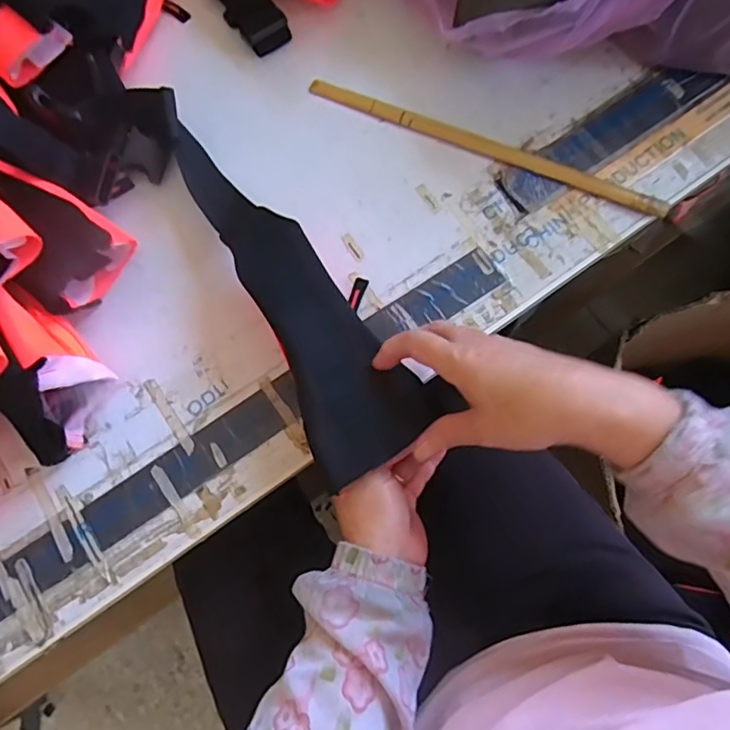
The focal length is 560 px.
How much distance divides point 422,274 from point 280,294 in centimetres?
13.0

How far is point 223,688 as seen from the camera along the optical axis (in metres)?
0.468

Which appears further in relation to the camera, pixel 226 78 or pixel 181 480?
pixel 226 78

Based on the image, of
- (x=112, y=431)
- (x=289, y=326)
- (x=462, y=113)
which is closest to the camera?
(x=289, y=326)

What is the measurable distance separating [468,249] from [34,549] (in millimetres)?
428

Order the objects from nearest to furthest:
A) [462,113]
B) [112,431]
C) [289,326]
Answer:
[289,326] → [112,431] → [462,113]

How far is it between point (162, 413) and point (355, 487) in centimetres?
18.2

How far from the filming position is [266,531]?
18.68 inches

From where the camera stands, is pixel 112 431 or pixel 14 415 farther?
pixel 112 431

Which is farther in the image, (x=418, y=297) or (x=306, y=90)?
(x=306, y=90)

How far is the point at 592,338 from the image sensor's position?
3.970 ft

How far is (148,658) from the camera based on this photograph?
1087 mm

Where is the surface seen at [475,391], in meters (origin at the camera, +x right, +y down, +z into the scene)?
(0.068, 0.016, 0.342)

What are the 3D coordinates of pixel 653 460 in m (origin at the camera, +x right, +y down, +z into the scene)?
(0.155, 0.052, 0.299)

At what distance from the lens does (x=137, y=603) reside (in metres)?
1.092

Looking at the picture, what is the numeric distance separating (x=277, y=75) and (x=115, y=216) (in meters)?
0.201

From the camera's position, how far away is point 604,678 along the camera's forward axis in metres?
0.325

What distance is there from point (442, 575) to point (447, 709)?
0.398 feet

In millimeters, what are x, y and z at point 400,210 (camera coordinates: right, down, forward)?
(31, -138, 497)

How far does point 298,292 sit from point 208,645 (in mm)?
314

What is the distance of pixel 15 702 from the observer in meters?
0.943

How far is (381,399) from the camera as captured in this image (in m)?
0.404

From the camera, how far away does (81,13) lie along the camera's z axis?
0.490 metres
